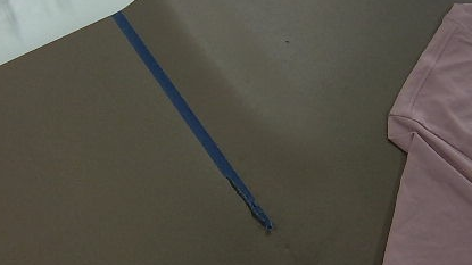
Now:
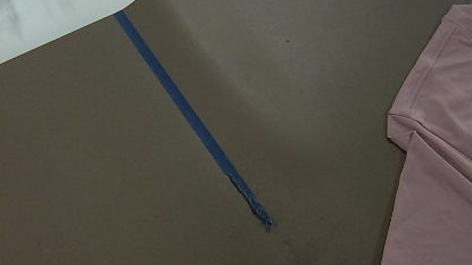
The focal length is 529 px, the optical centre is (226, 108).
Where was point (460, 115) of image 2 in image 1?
[461, 115]
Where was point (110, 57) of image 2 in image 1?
[109, 58]
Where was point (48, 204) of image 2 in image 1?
[47, 207]
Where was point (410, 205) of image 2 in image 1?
[411, 207]
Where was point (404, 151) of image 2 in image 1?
[405, 153]
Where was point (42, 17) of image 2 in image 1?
[41, 18]
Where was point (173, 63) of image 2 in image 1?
[172, 64]
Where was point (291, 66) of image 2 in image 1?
[291, 67]
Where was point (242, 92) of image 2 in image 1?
[242, 93]
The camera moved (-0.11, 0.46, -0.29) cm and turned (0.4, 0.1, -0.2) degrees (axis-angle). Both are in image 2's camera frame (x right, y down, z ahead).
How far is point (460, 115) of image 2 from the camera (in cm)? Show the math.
In image 1: (461, 115)
Lens distortion: small
Without the rotation = (461, 115) rotated by (-0.4, -0.1, 0.2) degrees = (460, 120)
Shift in y = 120 − 115 = 5 px, too small to triangulate
Depth ≈ 46.6 cm
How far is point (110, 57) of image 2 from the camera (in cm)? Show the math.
In image 1: (109, 58)
Lens distortion: small
Without the rotation = (109, 58) rotated by (-0.4, -0.1, 0.2) degrees = (108, 61)
Shift in y = 61 − 57 = 4 px, too small to triangulate
Depth ≈ 48.6 cm
